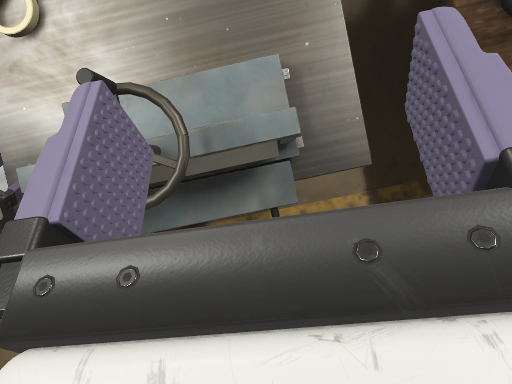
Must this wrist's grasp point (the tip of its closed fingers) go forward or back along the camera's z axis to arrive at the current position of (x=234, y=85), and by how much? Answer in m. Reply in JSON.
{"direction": "forward", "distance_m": 0.605}

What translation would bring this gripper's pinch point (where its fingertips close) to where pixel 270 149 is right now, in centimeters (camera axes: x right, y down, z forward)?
(2.3, -4.1, 52.9)

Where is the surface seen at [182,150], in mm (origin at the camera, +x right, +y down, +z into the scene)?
(-85, -48, 436)

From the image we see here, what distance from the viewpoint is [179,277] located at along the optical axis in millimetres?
68

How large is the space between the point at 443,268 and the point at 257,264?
3.0 centimetres

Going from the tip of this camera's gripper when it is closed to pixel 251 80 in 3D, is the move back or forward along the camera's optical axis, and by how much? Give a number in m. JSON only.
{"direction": "forward", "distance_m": 0.603}

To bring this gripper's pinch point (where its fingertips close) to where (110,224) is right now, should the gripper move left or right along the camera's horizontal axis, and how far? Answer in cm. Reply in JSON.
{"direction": "left", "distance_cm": 4.5}

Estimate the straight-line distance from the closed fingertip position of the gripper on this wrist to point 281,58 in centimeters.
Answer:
70.2

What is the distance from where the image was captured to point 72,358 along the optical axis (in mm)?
64

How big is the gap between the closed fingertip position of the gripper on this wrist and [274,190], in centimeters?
61.9

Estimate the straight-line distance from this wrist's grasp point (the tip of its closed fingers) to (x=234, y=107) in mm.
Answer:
624

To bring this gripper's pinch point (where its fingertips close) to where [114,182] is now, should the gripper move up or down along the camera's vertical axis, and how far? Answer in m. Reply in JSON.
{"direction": "down", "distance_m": 0.030}

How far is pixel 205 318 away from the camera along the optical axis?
0.205 ft

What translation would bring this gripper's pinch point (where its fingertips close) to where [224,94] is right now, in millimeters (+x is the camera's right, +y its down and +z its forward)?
(-63, -157, 607)

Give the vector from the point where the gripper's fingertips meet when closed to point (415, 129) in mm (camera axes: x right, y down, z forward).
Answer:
(49, 13, -7)

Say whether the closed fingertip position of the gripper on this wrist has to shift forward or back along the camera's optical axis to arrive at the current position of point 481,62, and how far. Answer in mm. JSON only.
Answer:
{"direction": "back", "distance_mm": 40}

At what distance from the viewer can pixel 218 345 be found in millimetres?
60

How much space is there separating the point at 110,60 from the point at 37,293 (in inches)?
32.61

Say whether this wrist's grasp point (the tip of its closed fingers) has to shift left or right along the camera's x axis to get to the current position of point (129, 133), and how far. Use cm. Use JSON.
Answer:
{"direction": "left", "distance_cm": 4.6}

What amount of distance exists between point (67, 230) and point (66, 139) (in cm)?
2.8
